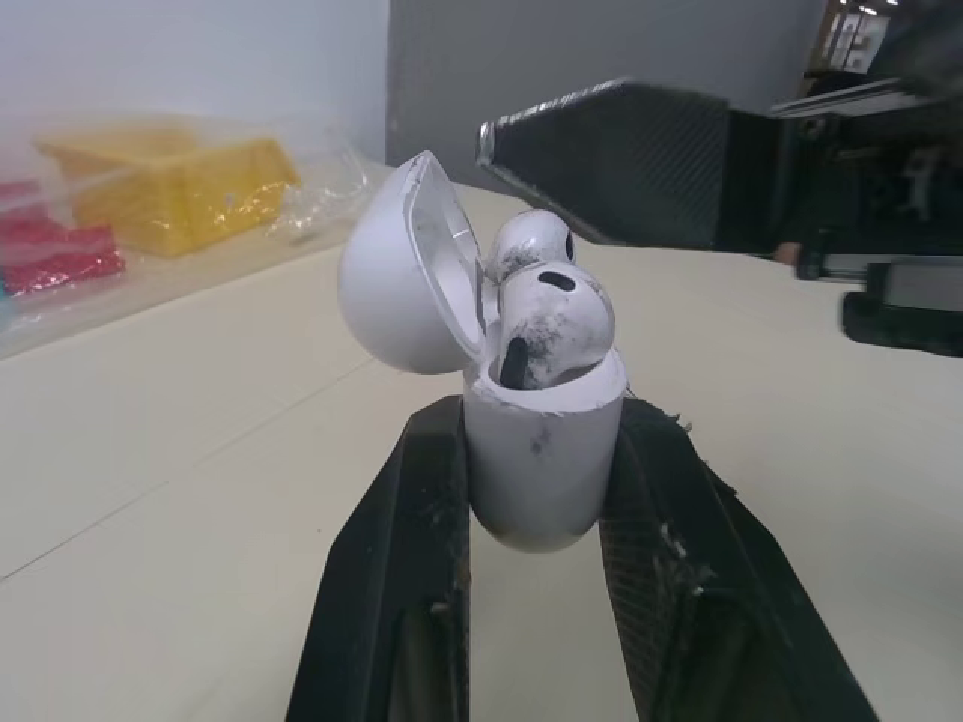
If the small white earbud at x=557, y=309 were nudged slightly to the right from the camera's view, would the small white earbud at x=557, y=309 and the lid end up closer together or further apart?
further apart
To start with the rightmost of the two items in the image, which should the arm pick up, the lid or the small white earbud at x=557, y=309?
the small white earbud
